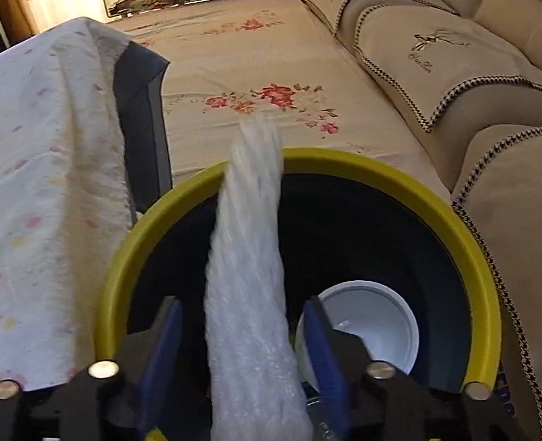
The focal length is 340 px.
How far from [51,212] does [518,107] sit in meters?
0.927

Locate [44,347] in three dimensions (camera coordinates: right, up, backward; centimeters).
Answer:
(-9.6, -5.5, -11.4)

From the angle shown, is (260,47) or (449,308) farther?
(260,47)

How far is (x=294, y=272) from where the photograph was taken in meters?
0.296

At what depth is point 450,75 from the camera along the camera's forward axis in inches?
28.11

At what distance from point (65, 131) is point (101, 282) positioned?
4.37 inches

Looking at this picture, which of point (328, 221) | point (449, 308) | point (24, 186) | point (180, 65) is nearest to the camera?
point (24, 186)

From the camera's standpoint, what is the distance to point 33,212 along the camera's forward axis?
15.6cm

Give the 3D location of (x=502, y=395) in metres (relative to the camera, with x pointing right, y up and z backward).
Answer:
(0.560, -0.405, -0.580)

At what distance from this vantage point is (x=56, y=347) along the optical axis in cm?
11.6

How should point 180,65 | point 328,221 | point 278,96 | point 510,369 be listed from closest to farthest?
point 328,221 → point 510,369 → point 278,96 → point 180,65

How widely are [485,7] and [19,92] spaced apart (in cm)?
156.9

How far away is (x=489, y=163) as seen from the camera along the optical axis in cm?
59.8

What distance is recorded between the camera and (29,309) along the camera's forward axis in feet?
0.403

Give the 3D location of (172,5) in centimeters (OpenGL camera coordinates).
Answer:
(-63.6, 146.7, -189.0)

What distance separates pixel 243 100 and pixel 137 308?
3.311 ft

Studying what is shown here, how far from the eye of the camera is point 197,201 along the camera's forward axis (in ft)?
0.744

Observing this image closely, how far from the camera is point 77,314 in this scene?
0.453ft

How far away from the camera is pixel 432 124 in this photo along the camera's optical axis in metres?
0.768

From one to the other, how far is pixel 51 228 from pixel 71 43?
239 mm

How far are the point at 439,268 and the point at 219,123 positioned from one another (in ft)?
3.021

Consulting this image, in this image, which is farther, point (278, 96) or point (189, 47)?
point (189, 47)

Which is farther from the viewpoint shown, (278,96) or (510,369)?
(278,96)
